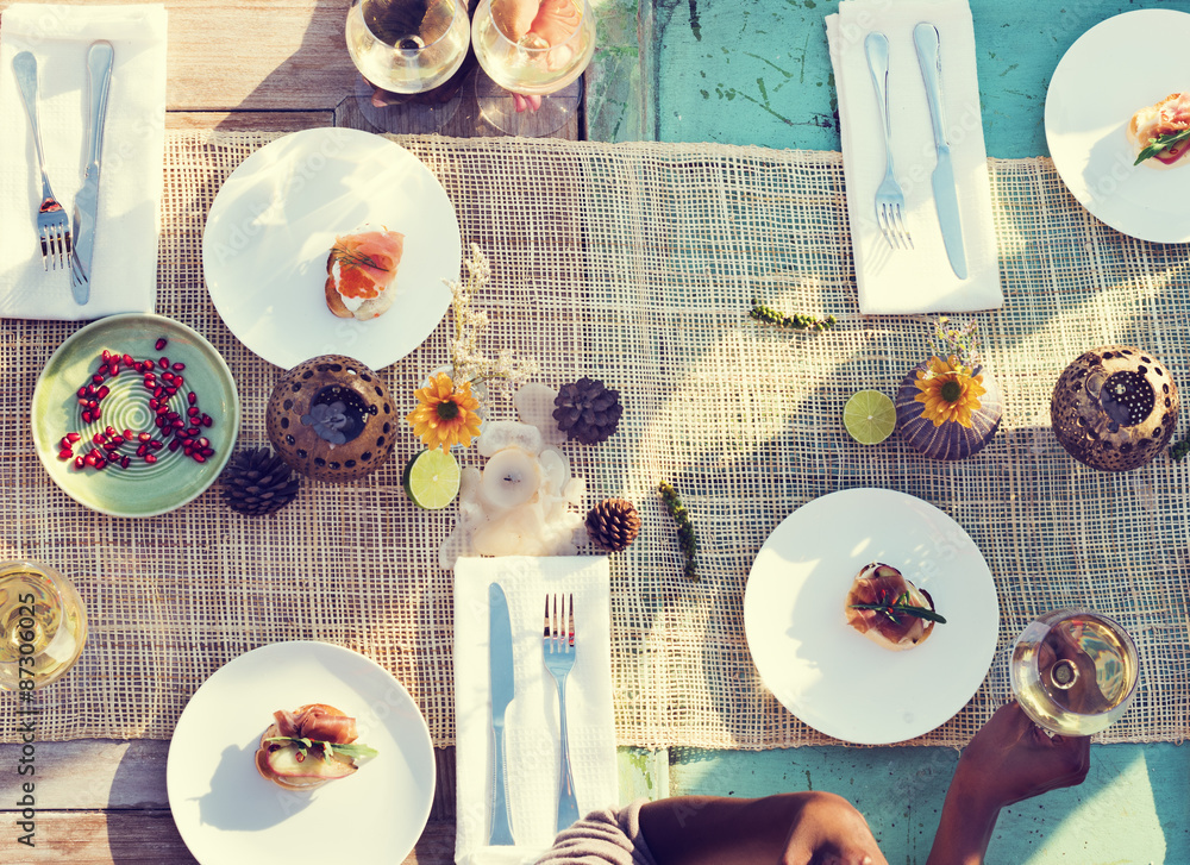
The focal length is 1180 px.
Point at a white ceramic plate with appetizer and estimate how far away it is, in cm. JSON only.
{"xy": [839, 651], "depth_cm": 96.9}
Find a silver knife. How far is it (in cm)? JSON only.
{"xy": [92, 177], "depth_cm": 97.0}
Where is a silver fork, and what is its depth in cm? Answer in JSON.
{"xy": [561, 669], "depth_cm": 95.3}
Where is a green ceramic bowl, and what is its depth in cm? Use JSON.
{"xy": [133, 415], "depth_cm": 94.8}
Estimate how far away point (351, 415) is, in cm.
88.6
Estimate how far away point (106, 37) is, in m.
0.981
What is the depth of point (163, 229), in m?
0.992
